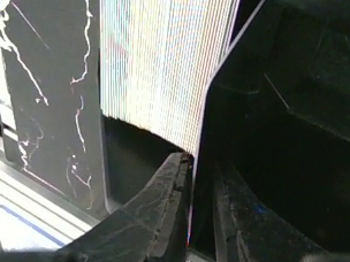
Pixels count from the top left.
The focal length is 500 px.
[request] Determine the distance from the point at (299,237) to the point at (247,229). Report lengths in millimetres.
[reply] 9 mm
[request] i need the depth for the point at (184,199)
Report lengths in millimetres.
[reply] 119 mm
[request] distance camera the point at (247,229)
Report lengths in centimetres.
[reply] 9.0 cm
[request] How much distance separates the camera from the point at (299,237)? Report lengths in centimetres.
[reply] 8.7 cm
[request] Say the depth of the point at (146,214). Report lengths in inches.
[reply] 3.9 in
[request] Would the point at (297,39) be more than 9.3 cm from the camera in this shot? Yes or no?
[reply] yes
